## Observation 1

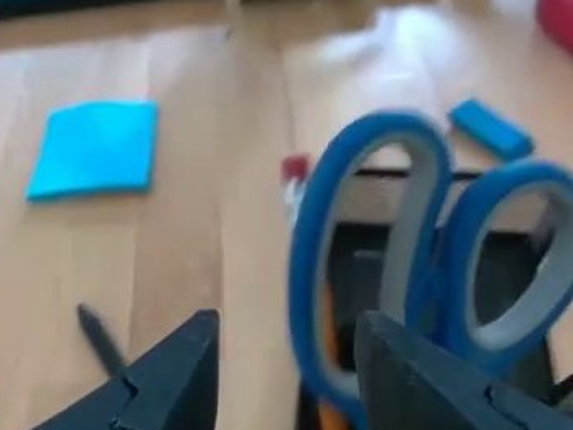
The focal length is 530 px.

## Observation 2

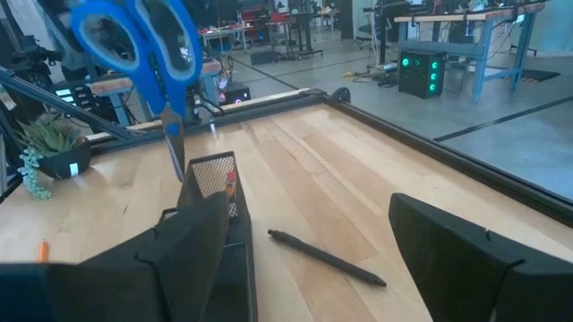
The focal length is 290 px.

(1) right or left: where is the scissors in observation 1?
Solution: Right
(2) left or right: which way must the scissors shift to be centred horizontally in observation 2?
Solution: Right
